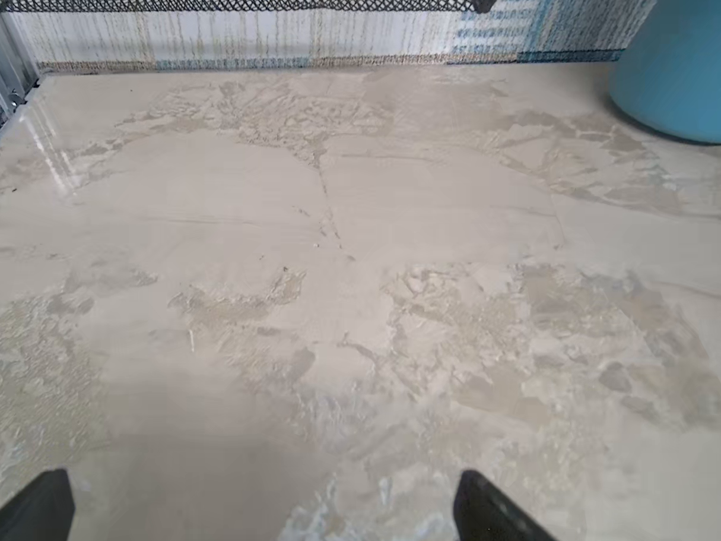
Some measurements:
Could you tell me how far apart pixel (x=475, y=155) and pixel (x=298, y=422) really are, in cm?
Approximately 21.9 cm.
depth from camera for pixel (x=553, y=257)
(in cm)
It's roughly 25.6 cm from the lens.
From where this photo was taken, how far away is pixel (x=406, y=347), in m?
Close to 0.205 m.
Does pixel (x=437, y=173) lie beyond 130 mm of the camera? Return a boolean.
True
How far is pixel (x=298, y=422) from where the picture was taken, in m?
Pixel (x=298, y=422) sits about 0.173 m away.
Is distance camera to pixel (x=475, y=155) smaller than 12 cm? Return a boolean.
False
